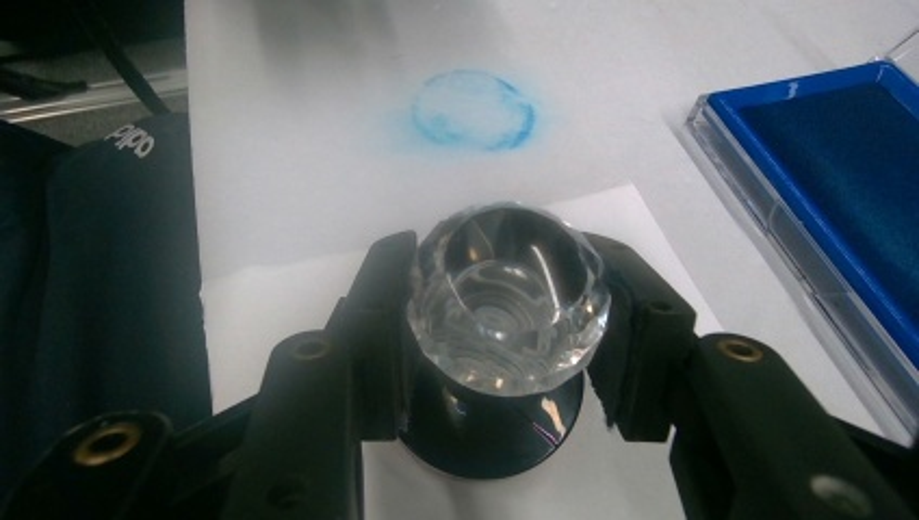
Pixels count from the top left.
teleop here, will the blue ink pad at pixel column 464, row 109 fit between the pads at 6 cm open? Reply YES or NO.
YES
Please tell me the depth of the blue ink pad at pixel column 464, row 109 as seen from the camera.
Around 18.8 cm.
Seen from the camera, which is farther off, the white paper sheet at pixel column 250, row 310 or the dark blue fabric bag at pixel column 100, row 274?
It would be the dark blue fabric bag.
